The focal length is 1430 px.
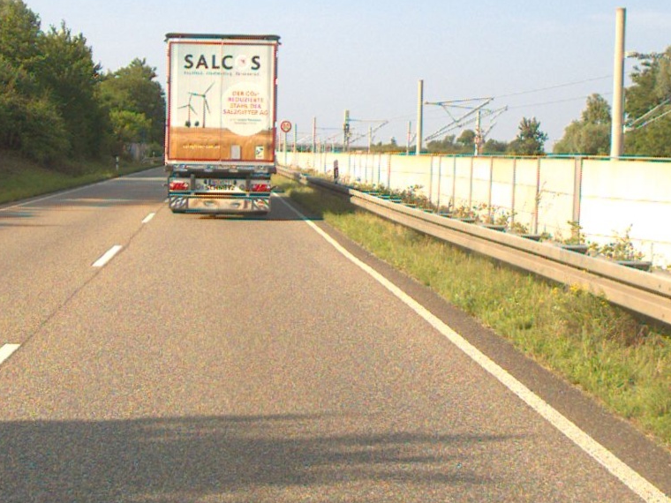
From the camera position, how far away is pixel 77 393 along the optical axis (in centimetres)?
927

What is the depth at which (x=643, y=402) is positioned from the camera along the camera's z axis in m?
8.82

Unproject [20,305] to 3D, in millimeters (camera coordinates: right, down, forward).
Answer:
(-3177, 523, 14277)

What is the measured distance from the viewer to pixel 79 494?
663 centimetres

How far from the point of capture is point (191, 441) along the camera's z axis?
25.7ft

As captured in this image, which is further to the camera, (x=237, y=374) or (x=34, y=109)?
(x=34, y=109)

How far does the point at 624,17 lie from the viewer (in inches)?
1727

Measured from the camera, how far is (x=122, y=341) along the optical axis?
1180 cm

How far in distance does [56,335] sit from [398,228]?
47.5 feet

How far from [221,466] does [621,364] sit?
3768 millimetres

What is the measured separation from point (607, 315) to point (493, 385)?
2.36m

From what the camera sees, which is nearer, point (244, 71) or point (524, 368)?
point (524, 368)

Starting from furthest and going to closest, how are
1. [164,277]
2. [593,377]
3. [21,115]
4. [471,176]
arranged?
[21,115]
[471,176]
[164,277]
[593,377]

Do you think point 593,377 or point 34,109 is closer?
point 593,377

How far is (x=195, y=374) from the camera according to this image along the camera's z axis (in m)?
10.1

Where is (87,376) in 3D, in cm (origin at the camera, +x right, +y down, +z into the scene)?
(-173, 83, 993)

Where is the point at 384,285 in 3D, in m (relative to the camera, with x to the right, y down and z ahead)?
(0.58, 0.38, 17.05)

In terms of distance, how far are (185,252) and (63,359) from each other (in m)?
11.7

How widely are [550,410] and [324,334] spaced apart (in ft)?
12.6

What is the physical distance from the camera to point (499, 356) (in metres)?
11.3

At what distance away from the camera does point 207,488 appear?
265 inches

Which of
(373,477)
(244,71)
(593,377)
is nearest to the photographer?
(373,477)

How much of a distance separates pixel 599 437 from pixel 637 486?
46.5 inches
